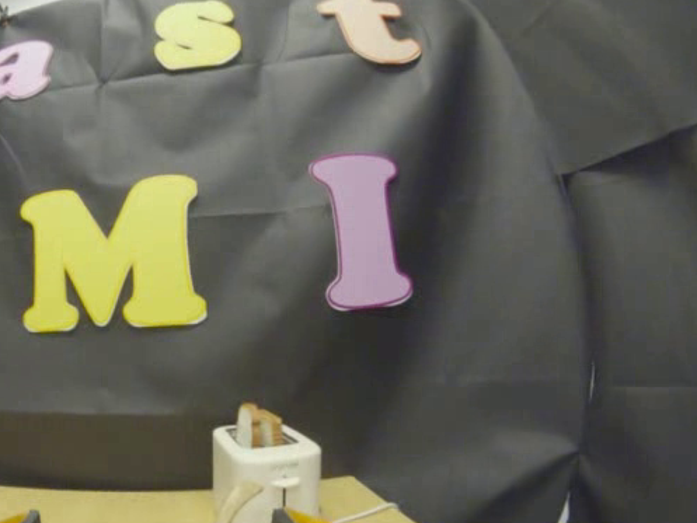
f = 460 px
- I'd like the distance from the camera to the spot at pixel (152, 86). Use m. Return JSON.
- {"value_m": 0.888}
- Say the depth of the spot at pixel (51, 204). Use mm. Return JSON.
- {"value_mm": 768}
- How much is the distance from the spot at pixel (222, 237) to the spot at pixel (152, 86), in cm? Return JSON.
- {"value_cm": 44.1}
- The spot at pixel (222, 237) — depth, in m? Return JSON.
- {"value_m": 0.799}
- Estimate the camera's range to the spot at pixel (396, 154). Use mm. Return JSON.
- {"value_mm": 890}
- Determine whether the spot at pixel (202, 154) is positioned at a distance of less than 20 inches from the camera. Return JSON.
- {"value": false}
